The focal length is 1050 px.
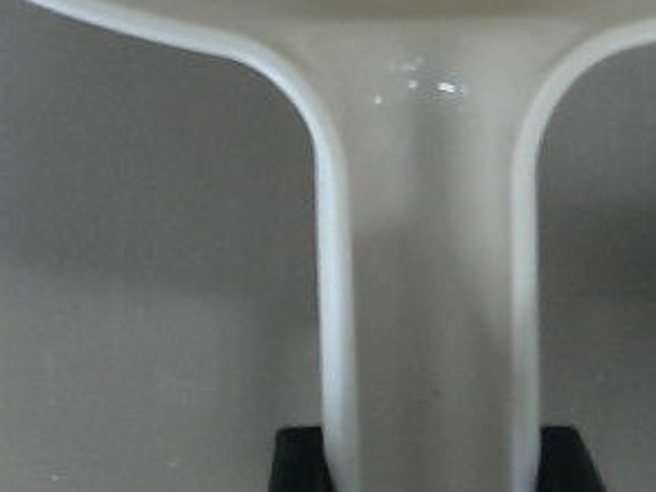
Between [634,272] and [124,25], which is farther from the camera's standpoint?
[634,272]

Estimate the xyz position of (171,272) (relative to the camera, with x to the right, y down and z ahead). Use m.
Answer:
(-0.034, 0.006, 0.229)

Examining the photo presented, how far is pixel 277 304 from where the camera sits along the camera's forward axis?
230 mm

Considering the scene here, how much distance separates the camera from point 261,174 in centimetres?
22.3

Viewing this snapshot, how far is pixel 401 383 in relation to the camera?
146 mm

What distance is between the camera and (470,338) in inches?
5.70

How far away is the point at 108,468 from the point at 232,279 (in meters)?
0.053

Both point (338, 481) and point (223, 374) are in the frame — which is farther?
point (223, 374)

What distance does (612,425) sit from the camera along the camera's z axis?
0.234 meters

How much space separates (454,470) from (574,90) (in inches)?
3.98

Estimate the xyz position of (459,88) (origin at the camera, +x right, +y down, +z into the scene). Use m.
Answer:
(0.018, -0.022, 0.143)

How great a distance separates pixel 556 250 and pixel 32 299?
0.375 feet

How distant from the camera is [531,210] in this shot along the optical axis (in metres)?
0.143

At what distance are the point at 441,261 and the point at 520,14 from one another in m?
0.036

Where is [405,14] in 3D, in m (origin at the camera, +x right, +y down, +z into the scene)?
(0.011, -0.033, 0.149)

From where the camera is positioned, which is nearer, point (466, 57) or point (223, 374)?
point (466, 57)

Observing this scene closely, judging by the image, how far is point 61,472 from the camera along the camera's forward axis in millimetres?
240

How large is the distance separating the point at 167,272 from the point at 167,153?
0.026m

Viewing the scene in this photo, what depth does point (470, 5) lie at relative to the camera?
6.07 inches

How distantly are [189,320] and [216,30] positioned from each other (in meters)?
0.098

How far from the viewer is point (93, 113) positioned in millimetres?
222
